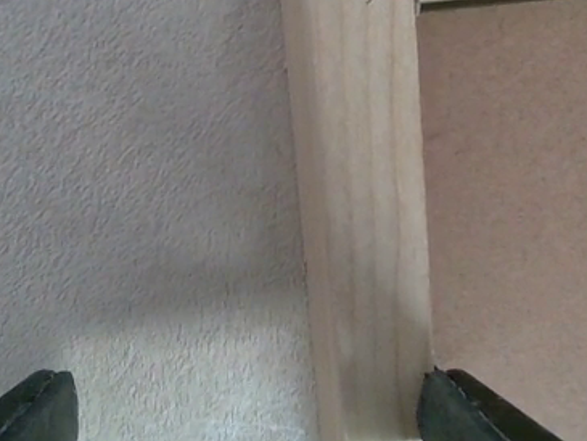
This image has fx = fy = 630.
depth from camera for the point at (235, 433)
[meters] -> ~0.110 m
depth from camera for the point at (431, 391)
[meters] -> ~0.093 m
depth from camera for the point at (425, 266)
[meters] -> ~0.095 m
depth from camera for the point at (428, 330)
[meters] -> ~0.098 m
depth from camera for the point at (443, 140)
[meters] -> ~0.102 m
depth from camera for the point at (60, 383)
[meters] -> ~0.088 m
